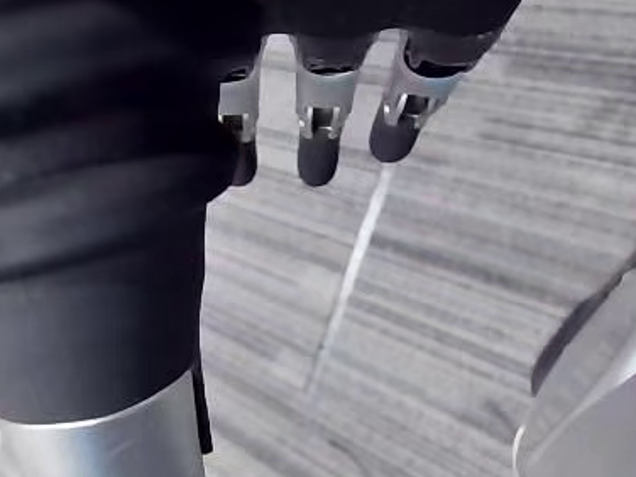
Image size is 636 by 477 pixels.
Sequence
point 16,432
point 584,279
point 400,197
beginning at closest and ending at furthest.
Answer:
point 16,432, point 584,279, point 400,197

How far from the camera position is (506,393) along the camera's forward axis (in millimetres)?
503

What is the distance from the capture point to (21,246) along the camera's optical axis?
0.146 ft

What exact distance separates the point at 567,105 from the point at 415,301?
0.706ft

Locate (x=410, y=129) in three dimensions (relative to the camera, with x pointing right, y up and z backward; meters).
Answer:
(0.027, 0.033, -0.171)

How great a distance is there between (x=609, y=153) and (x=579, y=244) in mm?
78

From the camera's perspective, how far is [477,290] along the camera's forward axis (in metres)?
0.521

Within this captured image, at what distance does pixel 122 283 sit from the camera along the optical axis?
0.051 meters

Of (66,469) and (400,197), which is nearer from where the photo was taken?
(66,469)

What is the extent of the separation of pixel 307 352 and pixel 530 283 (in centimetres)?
24.0

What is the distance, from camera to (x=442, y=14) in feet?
0.290

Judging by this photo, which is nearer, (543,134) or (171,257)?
(171,257)

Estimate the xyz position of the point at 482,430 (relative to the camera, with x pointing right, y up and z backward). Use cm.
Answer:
(15.6, -18.4, -50.9)

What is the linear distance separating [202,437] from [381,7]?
74 mm

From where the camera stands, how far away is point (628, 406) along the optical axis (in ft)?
0.830

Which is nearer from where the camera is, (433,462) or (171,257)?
(171,257)

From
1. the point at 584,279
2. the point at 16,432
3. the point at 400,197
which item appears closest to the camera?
the point at 16,432

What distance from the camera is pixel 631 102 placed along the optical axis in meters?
0.484

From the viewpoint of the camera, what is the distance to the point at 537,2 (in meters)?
0.520

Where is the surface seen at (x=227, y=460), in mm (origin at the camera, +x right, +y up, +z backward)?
(-116, -290, -639)

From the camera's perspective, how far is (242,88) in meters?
0.125

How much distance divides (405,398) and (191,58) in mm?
535

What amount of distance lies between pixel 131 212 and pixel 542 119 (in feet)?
1.702
